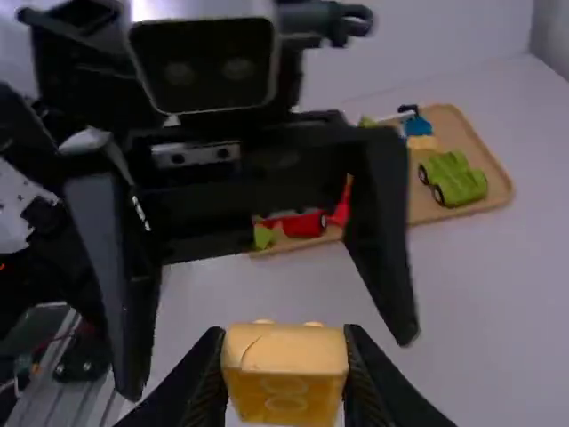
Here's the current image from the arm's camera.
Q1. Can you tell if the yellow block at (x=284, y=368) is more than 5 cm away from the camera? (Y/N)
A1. Y

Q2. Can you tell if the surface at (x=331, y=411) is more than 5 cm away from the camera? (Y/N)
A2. Y

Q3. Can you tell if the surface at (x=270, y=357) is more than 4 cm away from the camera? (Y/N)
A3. Y

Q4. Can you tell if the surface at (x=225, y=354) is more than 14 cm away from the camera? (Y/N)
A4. N

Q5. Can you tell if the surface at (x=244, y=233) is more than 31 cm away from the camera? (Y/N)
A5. N

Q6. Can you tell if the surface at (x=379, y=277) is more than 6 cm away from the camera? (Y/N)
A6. Y

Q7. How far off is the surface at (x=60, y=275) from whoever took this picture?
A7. roughly 36.0 cm

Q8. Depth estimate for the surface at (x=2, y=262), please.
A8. roughly 35.1 cm

